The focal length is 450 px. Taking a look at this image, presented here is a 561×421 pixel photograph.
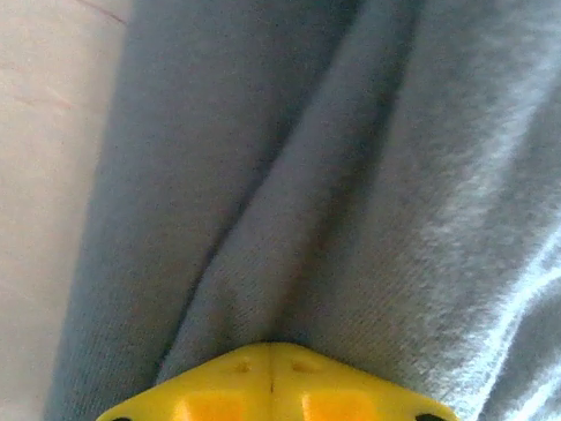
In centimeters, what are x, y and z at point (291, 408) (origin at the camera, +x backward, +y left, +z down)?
(-6.6, -0.2, 2.9)

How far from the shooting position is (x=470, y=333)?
0.082m

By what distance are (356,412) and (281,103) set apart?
0.051m

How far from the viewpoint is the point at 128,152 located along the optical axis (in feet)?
0.231

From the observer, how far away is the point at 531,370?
0.105 m

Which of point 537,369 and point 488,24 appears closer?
point 488,24

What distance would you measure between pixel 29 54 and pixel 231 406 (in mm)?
59

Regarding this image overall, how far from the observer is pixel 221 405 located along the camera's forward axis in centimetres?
7.1

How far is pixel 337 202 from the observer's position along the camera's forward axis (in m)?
0.079

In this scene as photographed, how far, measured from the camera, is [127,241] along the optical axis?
77 mm

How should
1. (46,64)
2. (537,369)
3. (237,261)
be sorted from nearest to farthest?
1. (46,64)
2. (237,261)
3. (537,369)

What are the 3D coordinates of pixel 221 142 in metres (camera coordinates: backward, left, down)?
(-0.075, 0.010, -0.011)

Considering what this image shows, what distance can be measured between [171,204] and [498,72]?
0.186ft

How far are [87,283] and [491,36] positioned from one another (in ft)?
0.252

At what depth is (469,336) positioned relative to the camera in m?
0.082

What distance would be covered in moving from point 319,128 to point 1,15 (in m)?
0.048

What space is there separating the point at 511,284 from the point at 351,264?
0.100ft

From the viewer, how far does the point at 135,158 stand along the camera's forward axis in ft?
0.234

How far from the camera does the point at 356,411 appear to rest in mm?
72

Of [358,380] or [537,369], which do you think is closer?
[358,380]

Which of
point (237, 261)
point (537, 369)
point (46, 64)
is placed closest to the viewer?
point (46, 64)

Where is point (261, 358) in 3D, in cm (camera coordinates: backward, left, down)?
(-8.2, 0.3, 2.6)
